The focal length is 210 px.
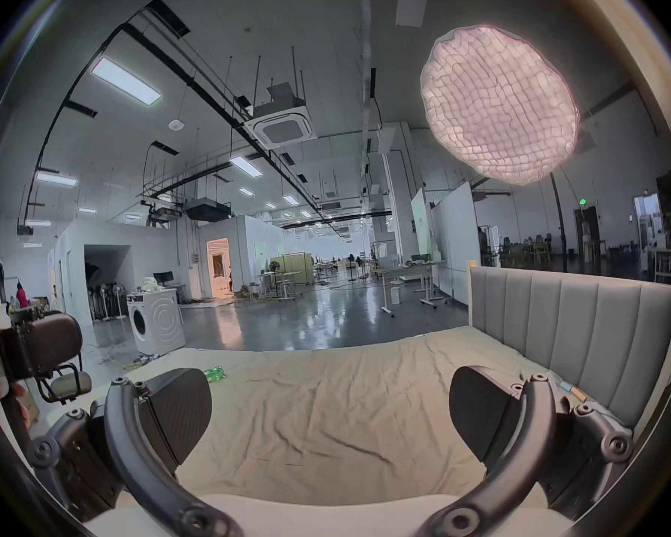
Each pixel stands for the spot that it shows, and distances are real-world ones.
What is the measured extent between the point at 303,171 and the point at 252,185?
209.7 cm

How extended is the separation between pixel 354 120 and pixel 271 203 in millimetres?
4342

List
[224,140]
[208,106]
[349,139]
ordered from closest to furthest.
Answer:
[208,106]
[224,140]
[349,139]

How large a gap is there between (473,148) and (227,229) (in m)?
7.849

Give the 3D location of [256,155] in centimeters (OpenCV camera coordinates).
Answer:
(-192.4, -276.8, 452.1)

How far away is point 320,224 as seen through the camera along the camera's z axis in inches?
302.87

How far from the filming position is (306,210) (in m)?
7.842

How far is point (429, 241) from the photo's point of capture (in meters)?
3.777

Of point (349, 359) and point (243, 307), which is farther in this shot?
point (243, 307)

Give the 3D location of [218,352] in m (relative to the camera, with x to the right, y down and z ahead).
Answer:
(-0.757, 0.549, 1.177)

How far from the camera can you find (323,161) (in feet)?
24.251

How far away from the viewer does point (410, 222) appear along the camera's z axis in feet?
19.722

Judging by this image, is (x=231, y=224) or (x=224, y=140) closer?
(x=224, y=140)

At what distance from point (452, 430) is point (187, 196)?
29.938 feet

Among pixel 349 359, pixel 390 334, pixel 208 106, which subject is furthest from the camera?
pixel 208 106

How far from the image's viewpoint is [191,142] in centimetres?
479.0

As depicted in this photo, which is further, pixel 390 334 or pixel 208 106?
pixel 208 106

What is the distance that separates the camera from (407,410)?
549 mm

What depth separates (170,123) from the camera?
6.606 ft

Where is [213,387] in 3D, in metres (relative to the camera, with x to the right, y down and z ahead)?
(-0.543, 0.533, 0.752)

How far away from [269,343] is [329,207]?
20.366 feet

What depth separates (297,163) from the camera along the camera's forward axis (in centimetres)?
739.1

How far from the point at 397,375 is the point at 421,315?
97.48 inches
